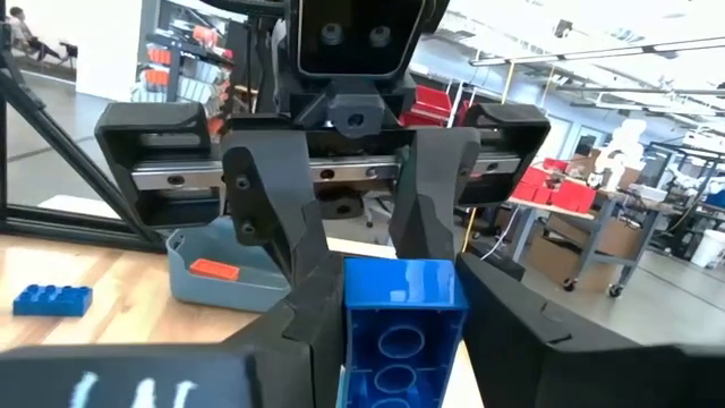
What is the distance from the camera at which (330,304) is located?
2.89 inches

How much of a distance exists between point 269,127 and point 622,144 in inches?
159.61

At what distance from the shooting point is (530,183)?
290.1 cm

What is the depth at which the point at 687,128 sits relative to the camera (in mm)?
4881

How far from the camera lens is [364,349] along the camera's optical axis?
99mm

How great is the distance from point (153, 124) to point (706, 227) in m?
6.78

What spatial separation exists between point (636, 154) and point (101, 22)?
17.940ft

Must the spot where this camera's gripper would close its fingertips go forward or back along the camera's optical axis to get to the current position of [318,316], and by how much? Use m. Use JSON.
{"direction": "back", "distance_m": 0.042}

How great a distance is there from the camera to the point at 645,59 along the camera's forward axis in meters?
4.65

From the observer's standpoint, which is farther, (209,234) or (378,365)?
(209,234)

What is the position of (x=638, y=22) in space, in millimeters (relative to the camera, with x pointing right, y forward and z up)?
(3258, 4343, 2193)

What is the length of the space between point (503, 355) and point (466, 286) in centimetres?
2.1

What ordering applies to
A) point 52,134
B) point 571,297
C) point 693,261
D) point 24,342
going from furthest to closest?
point 693,261 > point 571,297 > point 52,134 > point 24,342

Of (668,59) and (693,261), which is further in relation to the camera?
(693,261)

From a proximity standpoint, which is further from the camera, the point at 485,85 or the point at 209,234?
the point at 485,85

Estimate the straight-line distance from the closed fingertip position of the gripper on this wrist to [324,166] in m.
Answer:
0.07

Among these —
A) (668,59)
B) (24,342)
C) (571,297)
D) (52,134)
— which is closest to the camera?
(24,342)

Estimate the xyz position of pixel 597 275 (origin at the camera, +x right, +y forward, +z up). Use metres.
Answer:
(2.212, 3.472, -0.664)

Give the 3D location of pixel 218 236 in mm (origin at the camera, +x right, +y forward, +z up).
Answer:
(-236, 589, -48)

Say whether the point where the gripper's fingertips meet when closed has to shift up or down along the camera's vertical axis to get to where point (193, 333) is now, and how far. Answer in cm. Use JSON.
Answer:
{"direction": "down", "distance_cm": 13.5}

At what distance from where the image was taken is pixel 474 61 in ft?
15.88

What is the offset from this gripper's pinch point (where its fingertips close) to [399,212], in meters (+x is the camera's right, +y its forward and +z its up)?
(0.004, 0.049, 0.016)

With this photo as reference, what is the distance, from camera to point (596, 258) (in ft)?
10.88

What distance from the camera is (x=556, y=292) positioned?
3.28m

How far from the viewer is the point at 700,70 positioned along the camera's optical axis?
4512mm

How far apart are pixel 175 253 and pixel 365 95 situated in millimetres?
400

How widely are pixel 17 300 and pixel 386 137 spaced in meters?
0.47
